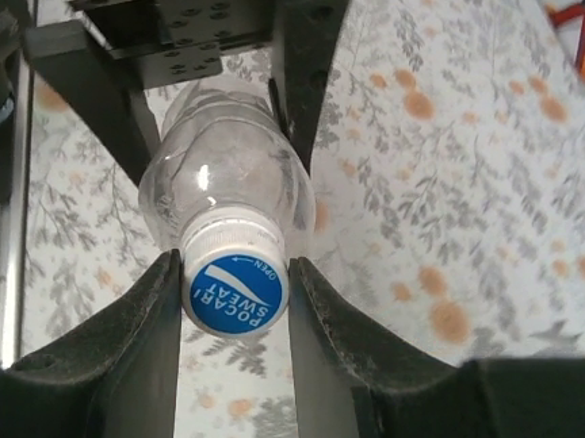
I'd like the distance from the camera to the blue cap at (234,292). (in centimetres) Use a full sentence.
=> Measured from the camera, the blue cap at (234,292) is 11.2 cm away.
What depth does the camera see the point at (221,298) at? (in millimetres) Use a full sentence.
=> From the viewpoint of this photo, the point at (221,298) is 108 mm away.
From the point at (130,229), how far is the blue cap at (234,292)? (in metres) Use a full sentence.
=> The real-world distance between the point at (130,229) and the blue cap at (234,292) is approximately 0.374 m.
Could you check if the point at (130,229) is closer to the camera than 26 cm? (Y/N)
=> N
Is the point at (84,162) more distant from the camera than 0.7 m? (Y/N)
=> N
